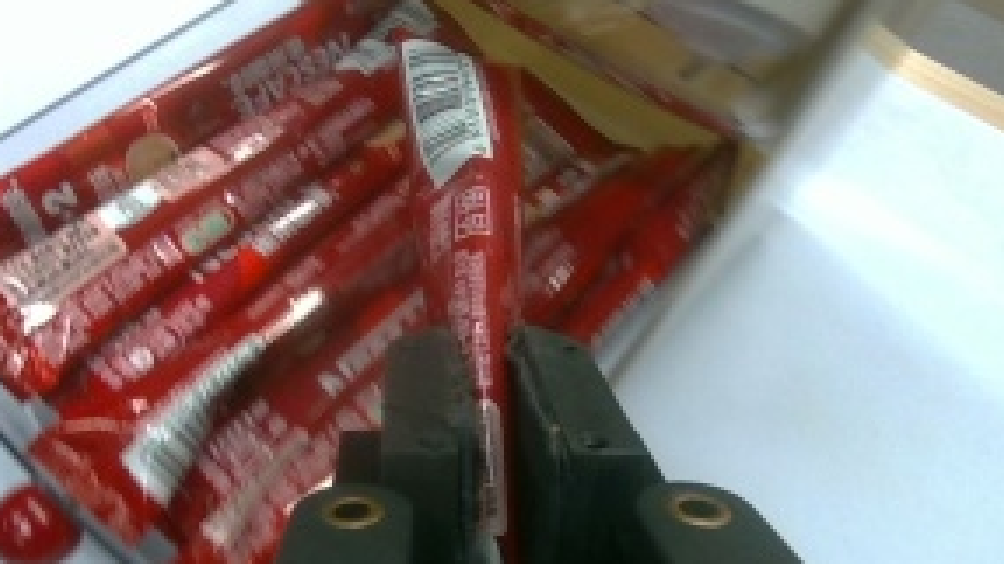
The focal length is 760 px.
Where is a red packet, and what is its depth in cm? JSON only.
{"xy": [281, 57], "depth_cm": 18.5}
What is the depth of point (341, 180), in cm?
18.4
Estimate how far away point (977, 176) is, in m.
0.340
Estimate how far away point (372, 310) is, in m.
0.164
